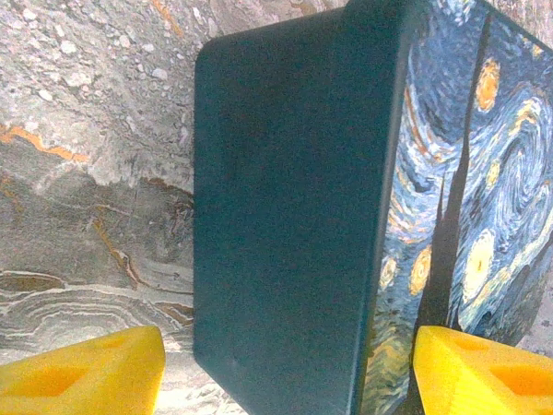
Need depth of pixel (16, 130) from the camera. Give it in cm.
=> 8.9
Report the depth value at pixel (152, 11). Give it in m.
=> 0.104
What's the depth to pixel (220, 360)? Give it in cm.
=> 11.8
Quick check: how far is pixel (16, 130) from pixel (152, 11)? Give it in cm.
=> 4.9
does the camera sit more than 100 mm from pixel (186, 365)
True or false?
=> True
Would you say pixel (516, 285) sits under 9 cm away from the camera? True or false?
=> False
